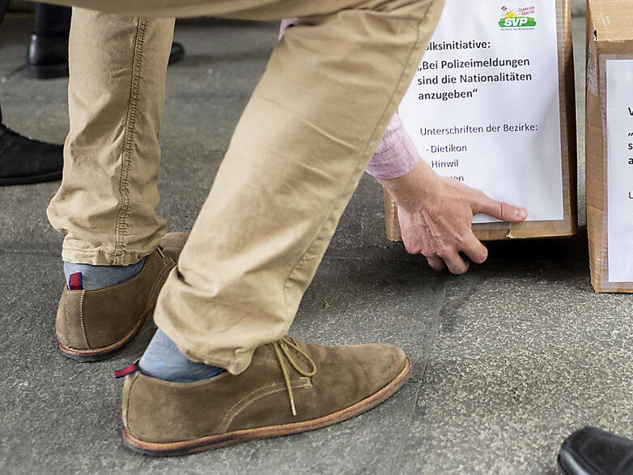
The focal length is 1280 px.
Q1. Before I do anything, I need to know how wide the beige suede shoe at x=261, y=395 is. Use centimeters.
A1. ~8.9 cm.

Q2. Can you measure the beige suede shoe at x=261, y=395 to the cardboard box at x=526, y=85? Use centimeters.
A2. ~54.3 cm.

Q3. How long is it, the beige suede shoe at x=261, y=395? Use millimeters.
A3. ~313 mm.

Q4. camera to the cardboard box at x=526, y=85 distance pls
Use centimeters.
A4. ~163.2 cm.

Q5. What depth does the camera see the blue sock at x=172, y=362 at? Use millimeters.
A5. ~1338 mm.

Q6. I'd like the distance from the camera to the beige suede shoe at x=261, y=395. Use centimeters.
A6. ~137.0 cm.

